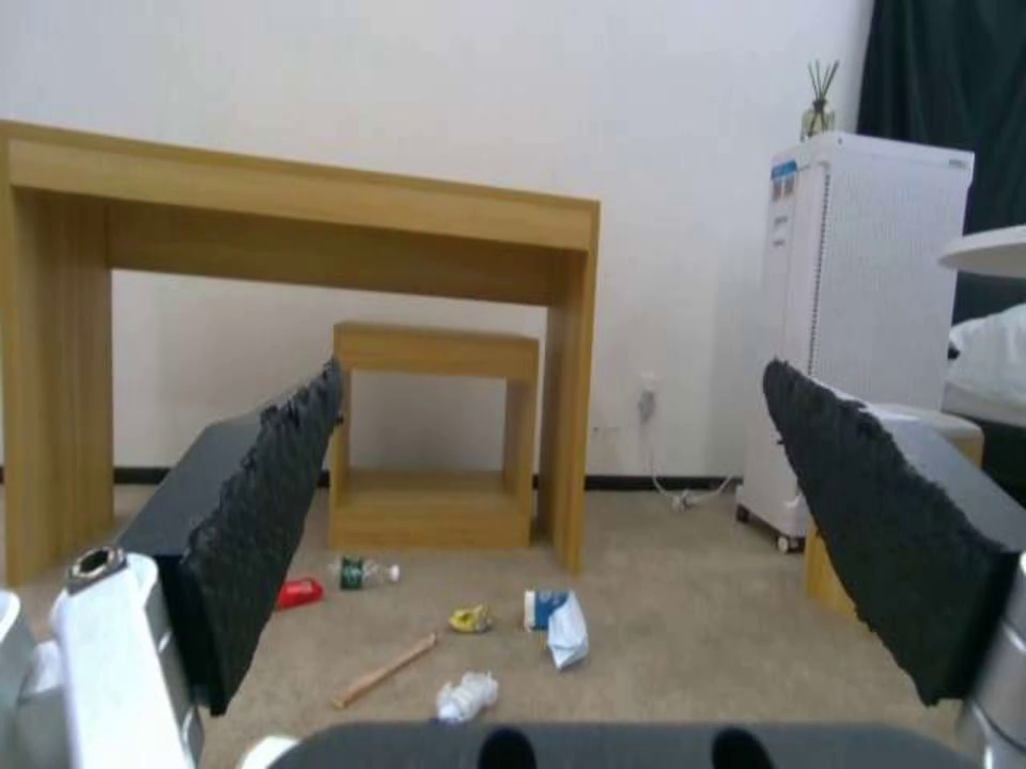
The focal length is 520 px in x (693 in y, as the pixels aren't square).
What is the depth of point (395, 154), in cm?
183.9
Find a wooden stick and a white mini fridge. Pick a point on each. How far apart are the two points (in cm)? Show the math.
Wooden stick: at (425, 644), depth ≈ 105.9 cm
White mini fridge: at (856, 297), depth ≈ 160.7 cm
Difference in the image plane ≈ 139.0 cm
Depth difference = 160.7 − 105.9 = 54.8 cm
Total distance = √(difference in the image plane² + depth difference²) = √(139.0² + 54.8²) = 149.4 cm
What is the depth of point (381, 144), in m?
1.827
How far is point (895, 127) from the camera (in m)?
2.251
